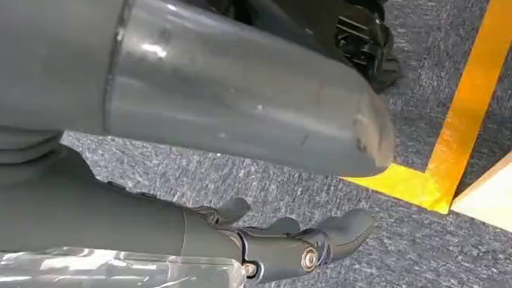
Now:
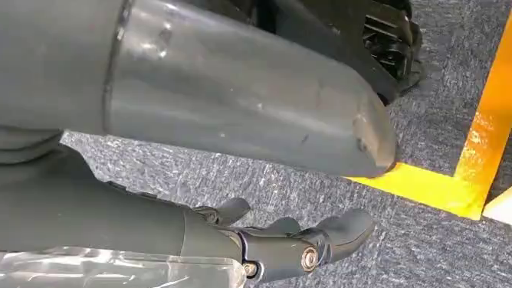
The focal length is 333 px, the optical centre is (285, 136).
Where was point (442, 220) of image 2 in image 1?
[413, 214]
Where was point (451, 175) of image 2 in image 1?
[423, 170]
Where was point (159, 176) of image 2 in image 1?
[139, 166]
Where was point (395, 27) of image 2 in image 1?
[366, 29]
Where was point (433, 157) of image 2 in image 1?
[407, 153]
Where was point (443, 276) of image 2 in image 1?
[411, 266]
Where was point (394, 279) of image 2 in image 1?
[366, 269]
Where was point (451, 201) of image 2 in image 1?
[421, 195]
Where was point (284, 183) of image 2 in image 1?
[263, 175]
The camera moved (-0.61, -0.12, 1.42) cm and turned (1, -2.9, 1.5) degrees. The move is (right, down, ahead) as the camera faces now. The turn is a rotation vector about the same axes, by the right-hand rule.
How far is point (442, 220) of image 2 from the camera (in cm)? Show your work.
Match in image 1: (413, 214)
Lens distortion: small
Without the rotation = (413, 214) rotated by (-1, 2.9, -1.5) degrees = (435, 218)
Parallax in x = 435 - 442 = -7 px, too small to triangulate
Depth: about 59.9 cm
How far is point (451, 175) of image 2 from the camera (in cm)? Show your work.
Match in image 1: (423, 170)
Lens distortion: small
Without the rotation = (423, 170) rotated by (-1, 2.9, -1.5) degrees = (444, 173)
Parallax in x = 444 - 451 = -7 px, too small to triangulate
Depth: about 61.6 cm
